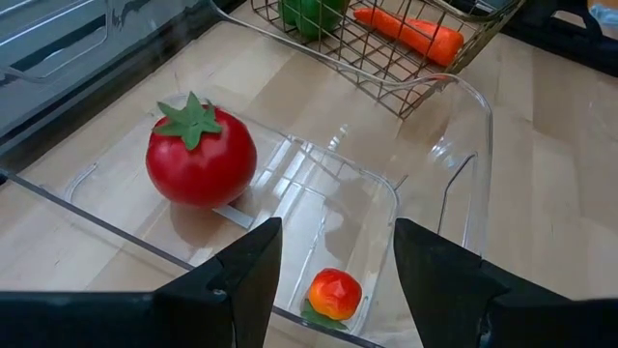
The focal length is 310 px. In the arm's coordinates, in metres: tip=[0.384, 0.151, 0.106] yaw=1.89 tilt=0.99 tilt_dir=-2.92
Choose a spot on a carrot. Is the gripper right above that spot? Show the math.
Carrot: at (447, 43)
Where the gripper would land: (300, 311)
Gap right in the image ≈ 0.161 m
Gap up in the image ≈ 0.292 m
Image right, in the arm's axes = (cos(yaw), sin(yaw)) = (cos(1.89), sin(1.89)) = (-0.314, 0.949)
Image up, in the arm's axes = (-sin(yaw), cos(yaw)) = (-0.949, -0.314)
Move = gap right × image right + gap up × image up = 0.161 × (-0.314, 0.949) + 0.292 × (-0.949, -0.314) = (-0.328, 0.061) m
New position = tip + move = (0.384, 0.151) + (-0.328, 0.061) = (0.056, 0.212) m
Length of the move = √((-0.328)² + 0.061²) = 0.334 m
Lined up (within 0.02 m)? 0.334 ≥ 0.02, so no
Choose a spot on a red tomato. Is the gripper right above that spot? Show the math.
Red tomato: at (200, 177)
Where the gripper would land: (300, 311)
Gap right in the image ≈ -0.068 m
Gap up in the image ≈ 0.058 m
Image right, in the arm's axes = (cos(yaw), sin(yaw)) = (cos(1.89), sin(1.89)) = (-0.314, 0.949)
Image up, in the arm's axes = (-sin(yaw), cos(yaw)) = (-0.949, -0.314)
Move = gap right × image right + gap up × image up = -0.068 × (-0.314, 0.949) + 0.058 × (-0.949, -0.314) = (-0.034, -0.083) m
New position = tip + move = (0.384, 0.151) + (-0.034, -0.083) = (0.350, 0.068) m
Length of the move = √((-0.034)² + (-0.083)²) = 0.090 m
Lined up (within 0.02 m)? 0.090 ≥ 0.02, so no
